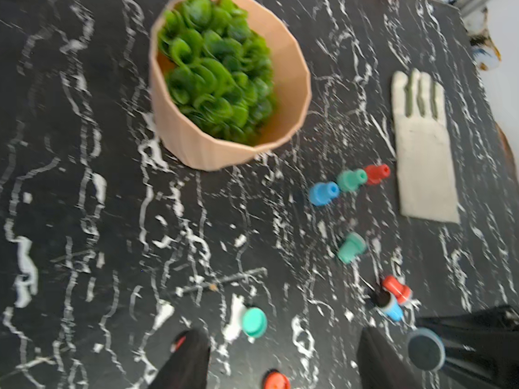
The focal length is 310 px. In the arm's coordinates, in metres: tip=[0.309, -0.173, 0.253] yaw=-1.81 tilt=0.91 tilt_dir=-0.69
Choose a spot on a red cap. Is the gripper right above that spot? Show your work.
Red cap: at (276, 386)
Going straight down, the gripper lands at: (163, 302)
Offset right in the picture: about 0.119 m
Offset up in the picture: about -0.078 m
Picture right, in the arm's axes = (cos(yaw), sin(yaw)) = (cos(-1.81), sin(-1.81)) = (-0.237, -0.972)
Picture up, in the arm's axes = (-sin(yaw), cos(yaw)) = (0.972, -0.237)
Move = offset right * picture right + offset up * picture up = 0.119 * (-0.237, -0.972) + (-0.078) * (0.972, -0.237) = (-0.104, -0.097) m
New position = tip + move = (0.309, -0.173) + (-0.104, -0.097) = (0.205, -0.270) m
Distance to move = sqrt((-0.104)^2 + (-0.097)^2) = 0.142 m
Lined up (within 0.02 m)? 0.142 >= 0.02, so no
